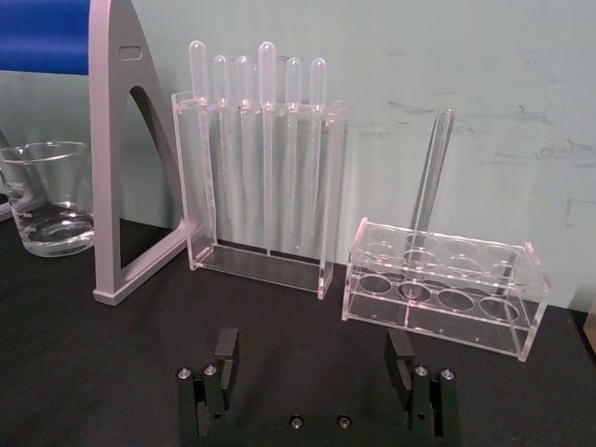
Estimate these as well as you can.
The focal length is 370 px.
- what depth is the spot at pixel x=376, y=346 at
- The depth is 31.1 cm.
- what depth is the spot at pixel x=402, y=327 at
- The depth is 32.9 cm.
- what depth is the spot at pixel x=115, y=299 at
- The depth is 34.5 cm.
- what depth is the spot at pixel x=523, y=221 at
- The depth is 34.4 cm.
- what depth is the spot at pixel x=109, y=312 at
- The depth is 34.1 cm.
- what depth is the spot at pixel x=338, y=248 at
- The depth is 42.6 cm.
